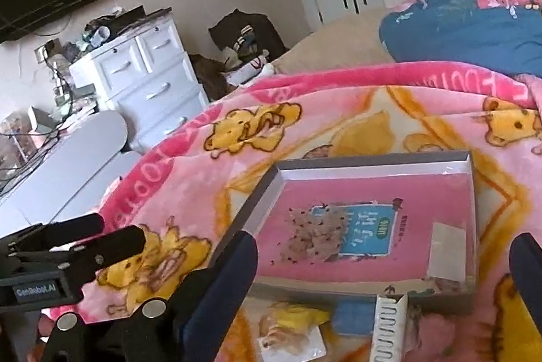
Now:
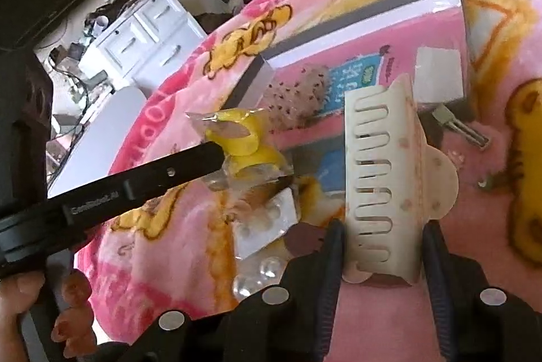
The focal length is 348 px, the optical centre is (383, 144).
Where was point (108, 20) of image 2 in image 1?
[110, 34]
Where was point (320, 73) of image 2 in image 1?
[341, 215]
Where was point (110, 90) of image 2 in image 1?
[94, 106]
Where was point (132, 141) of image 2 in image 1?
[125, 194]
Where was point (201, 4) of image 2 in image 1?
[197, 44]
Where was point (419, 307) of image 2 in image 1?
out of view
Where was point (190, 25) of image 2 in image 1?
[184, 65]
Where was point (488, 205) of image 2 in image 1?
out of view
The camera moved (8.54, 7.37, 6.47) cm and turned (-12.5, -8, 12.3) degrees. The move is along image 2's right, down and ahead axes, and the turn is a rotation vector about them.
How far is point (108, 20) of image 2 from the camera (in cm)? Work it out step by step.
Same point in image 1: (110, 34)
Lens distortion: too large to triangulate
Estimated depth ≈ 115.7 cm
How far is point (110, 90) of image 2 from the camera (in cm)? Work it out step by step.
Same point in image 1: (94, 106)
Lens distortion: too large to triangulate
Estimated depth ≈ 114.2 cm
